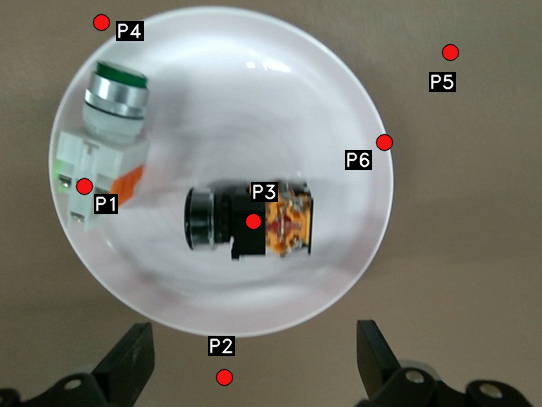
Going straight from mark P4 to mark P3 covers 0.127m.
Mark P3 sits 0.180m from the camera.
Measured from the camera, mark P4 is 0.175m away.
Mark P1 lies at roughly 0.167m from the camera.
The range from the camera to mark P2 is 0.255m.
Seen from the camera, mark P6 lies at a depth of 0.179m.
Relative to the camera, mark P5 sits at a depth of 0.175m.
